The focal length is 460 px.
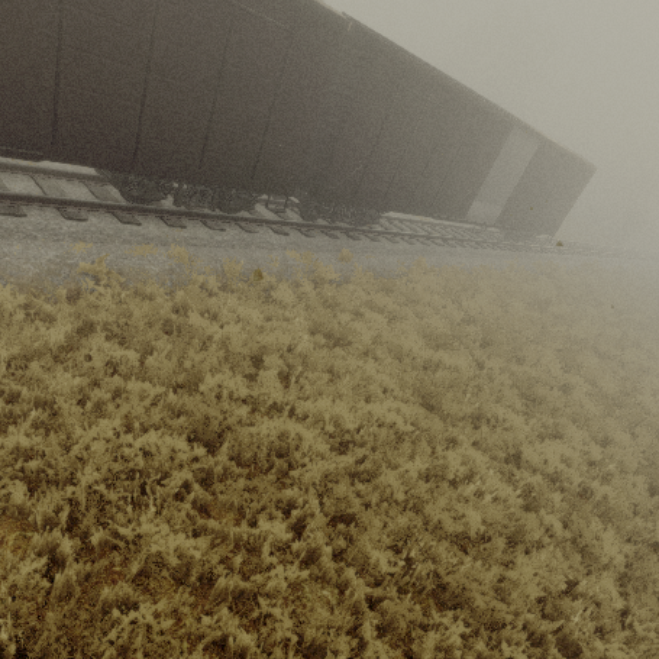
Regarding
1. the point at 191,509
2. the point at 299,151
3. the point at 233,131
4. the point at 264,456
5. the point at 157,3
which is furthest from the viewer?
the point at 299,151

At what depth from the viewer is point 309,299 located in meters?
10.6

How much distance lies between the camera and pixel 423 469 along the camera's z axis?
645 centimetres

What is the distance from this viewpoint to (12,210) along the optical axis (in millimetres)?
8009

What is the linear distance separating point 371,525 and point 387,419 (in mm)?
2190

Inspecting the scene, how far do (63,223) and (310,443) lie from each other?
20.0 feet

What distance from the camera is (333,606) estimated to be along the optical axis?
15.4 feet

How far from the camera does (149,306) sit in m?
7.19

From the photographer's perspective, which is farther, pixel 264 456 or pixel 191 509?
pixel 264 456

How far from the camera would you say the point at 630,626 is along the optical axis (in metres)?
5.94

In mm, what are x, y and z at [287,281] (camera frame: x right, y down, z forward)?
(-993, -1081, 10948)

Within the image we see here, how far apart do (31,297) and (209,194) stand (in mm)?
4602

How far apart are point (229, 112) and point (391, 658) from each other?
30.1 ft

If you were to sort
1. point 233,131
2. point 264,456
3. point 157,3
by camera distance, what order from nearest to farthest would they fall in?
point 264,456, point 157,3, point 233,131

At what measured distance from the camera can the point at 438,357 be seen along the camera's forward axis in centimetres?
972

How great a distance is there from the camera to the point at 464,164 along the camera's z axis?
1578 cm

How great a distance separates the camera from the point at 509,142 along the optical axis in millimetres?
23747

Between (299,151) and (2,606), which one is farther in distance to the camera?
(299,151)

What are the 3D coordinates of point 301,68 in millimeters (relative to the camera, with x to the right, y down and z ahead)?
(-567, -5224, 9767)

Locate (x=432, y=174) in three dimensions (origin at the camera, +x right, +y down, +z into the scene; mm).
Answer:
(3195, -4773, 14941)

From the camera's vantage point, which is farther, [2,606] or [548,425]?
[548,425]

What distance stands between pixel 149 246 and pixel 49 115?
2608mm

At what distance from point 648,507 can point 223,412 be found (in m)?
7.63
